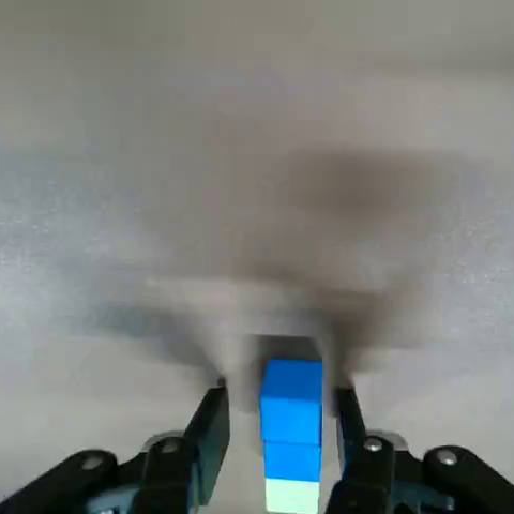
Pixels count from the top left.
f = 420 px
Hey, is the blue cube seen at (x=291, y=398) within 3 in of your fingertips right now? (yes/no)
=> Yes.
